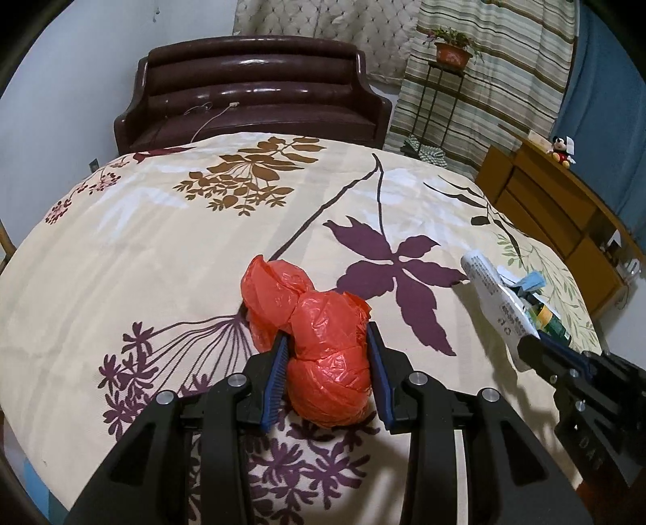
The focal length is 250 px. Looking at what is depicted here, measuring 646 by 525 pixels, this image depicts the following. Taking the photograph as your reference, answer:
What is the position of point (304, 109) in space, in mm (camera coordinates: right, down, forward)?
(-160, -1171, 1512)

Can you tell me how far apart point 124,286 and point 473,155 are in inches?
93.68

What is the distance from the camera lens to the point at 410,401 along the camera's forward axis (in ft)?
0.224

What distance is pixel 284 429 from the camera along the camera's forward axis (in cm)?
10.4

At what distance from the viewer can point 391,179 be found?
0.329 meters

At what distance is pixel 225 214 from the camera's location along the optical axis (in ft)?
0.680

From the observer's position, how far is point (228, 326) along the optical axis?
0.136 metres

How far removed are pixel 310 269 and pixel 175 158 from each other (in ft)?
0.931

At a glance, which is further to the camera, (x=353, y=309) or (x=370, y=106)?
(x=370, y=106)

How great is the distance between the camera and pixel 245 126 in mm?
1236

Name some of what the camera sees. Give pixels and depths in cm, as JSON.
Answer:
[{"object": "wrapper", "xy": [497, 299], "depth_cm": 14.1}, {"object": "crumpled orange plastic bag", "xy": [319, 339], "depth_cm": 9.6}, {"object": "floral tablecloth", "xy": [202, 242], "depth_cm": 18.0}]

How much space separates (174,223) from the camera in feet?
0.623

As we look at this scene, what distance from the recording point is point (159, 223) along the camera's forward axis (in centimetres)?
18.7

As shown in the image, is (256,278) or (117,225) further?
(117,225)

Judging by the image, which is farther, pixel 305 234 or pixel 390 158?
pixel 390 158

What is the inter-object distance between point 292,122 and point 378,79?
3.750 ft

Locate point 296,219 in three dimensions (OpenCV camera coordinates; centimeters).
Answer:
(-2.7, -4.6, 21.5)

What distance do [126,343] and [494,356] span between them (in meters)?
0.253
